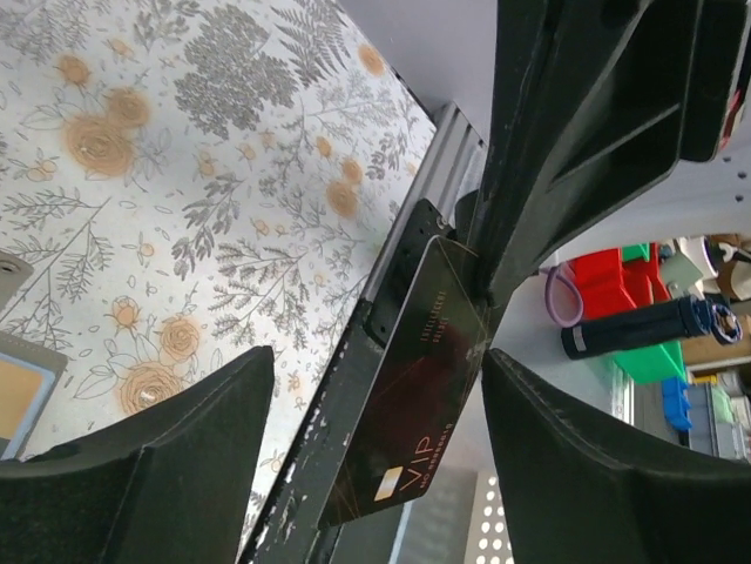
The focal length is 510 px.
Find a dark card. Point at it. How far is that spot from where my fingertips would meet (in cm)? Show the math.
Where the fingertips would meet: pixel (377, 351), depth ≈ 14.9 cm
Dark card: pixel (425, 376), depth ≈ 14.7 cm
Forward = object depth - fingertip depth = 14.7 - 14.9 = -0.2 cm
Right of the fingertips ≈ 1.4 cm
Down from the fingertips ≈ 0.7 cm
Distance = √(forward² + right² + down²) = √((-0.2)² + 1.4² + 0.7²) = 1.6 cm
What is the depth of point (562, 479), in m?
0.076
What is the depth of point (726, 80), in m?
0.138
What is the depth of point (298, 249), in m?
0.443
